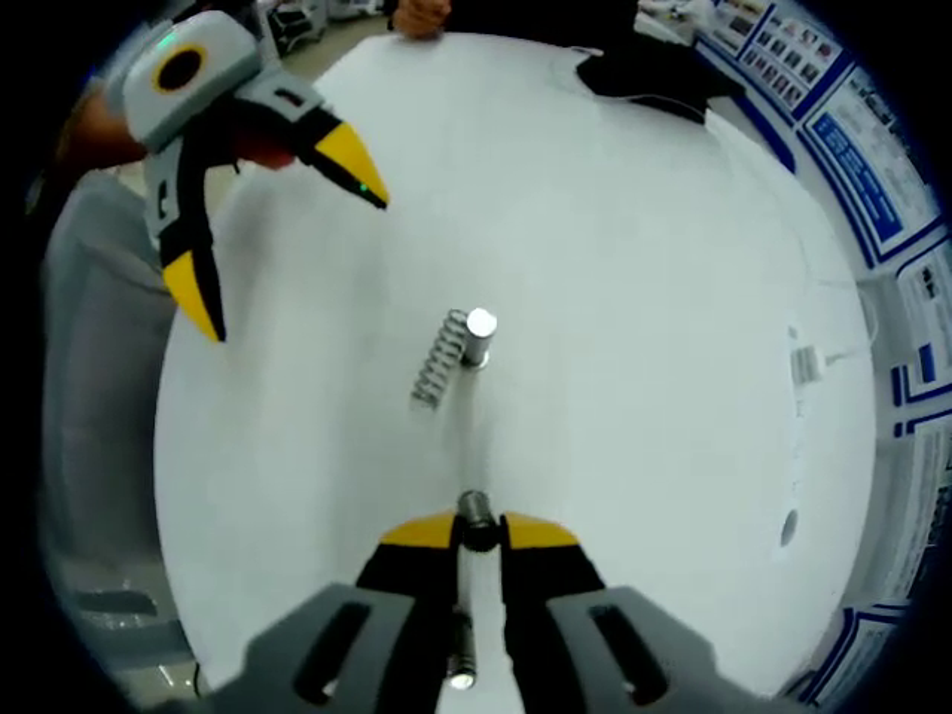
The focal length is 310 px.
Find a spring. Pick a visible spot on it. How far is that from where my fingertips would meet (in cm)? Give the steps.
Where the fingertips would meet: pixel (490, 511), depth ≈ 12.5 cm
Spring: pixel (448, 348), depth ≈ 17.3 cm
Ahead = object depth - fingertip depth = 17.3 - 12.5 = 4.8 cm
Right of the fingertips ≈ -2.2 cm
Down from the fingertips ≈ -7.2 cm
Total distance = √(ahead² + right² + down²) = √(4.8² + (-2.2)² + (-7.2)²) = 8.9 cm
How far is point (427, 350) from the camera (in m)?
0.173
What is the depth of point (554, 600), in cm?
5.3
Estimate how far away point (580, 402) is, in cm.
17.5
